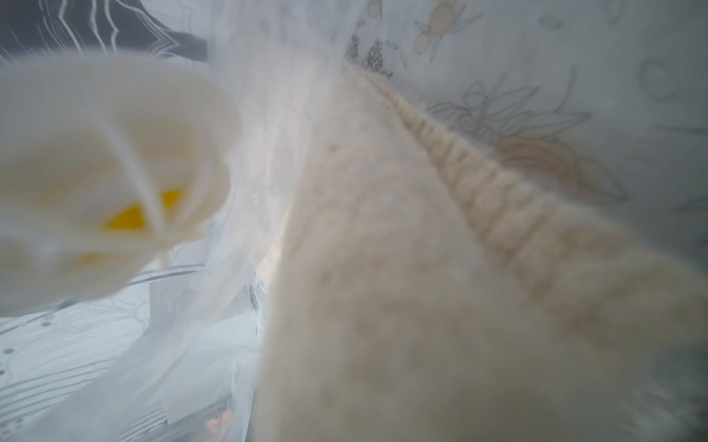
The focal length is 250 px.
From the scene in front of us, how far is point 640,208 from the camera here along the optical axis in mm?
68

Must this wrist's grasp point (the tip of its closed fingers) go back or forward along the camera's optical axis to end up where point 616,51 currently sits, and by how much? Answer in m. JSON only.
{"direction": "back", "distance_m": 0.028}

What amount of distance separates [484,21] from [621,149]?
0.061 m

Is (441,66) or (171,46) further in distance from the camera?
(171,46)

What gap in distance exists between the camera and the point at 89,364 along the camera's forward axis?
512 mm

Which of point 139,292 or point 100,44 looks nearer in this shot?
point 100,44

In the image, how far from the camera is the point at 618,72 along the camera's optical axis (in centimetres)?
6.8

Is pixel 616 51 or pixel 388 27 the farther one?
pixel 388 27

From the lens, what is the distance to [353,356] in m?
0.066

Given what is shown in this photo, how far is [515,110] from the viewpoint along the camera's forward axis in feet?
0.289

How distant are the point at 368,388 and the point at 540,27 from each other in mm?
117

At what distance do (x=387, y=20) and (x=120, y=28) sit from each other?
475 mm

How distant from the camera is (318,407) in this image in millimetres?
62

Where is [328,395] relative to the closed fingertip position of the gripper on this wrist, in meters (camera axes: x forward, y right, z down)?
(-0.026, -0.007, -0.005)

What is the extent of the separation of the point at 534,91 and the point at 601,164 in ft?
0.098

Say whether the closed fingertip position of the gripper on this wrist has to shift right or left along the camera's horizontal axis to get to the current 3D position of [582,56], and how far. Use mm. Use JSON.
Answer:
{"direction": "right", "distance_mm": 68}

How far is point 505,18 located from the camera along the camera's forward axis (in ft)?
0.285

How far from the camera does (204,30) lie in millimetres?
424

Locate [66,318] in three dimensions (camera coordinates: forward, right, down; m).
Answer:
(0.461, -0.531, 0.168)

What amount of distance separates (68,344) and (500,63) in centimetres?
76.7

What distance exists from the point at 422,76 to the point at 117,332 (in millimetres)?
723

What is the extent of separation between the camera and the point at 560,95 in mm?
78

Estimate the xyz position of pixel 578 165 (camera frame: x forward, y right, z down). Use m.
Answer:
(0.077, 0.071, -0.016)

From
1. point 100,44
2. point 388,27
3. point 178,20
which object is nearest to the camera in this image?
point 388,27

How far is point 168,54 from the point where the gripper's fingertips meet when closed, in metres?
0.539

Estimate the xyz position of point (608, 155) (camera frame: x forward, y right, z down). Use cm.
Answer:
(7.1, 7.5, -1.8)

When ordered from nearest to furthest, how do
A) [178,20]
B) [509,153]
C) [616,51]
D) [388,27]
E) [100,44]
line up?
[616,51] → [509,153] → [388,27] → [100,44] → [178,20]
